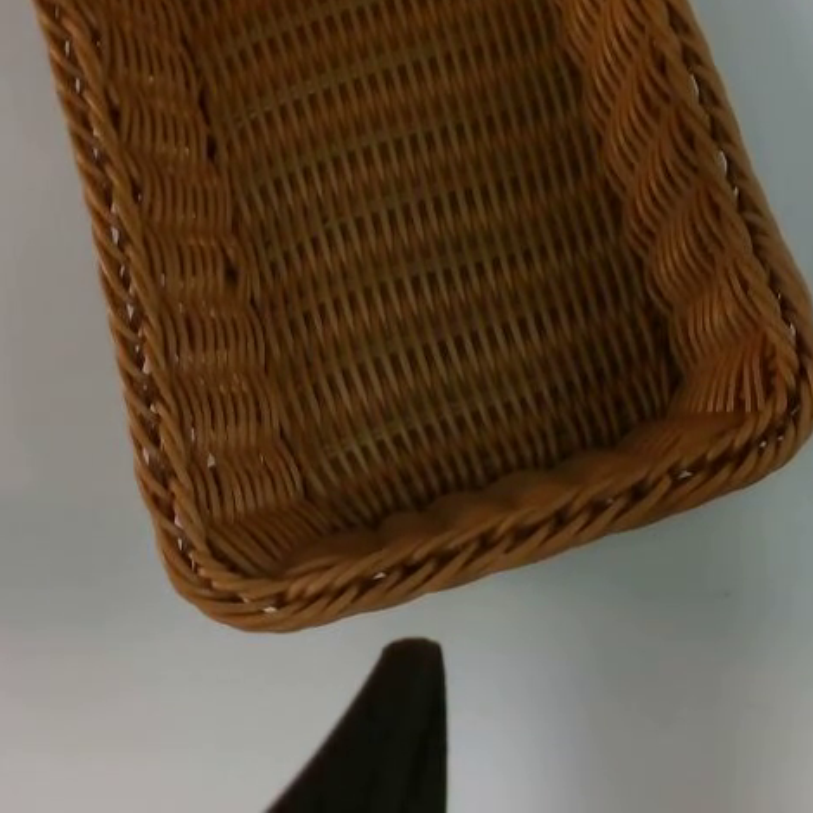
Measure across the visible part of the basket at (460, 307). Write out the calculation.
Physical size: about 19.0 cm
Edge pixels: (110, 317), (754, 178)
Size in pixels = sqrt((754 - 110)^2 + (317 - 178)^2) = 659 px
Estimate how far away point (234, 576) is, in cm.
29.1
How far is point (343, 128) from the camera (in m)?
0.369
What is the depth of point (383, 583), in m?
0.288
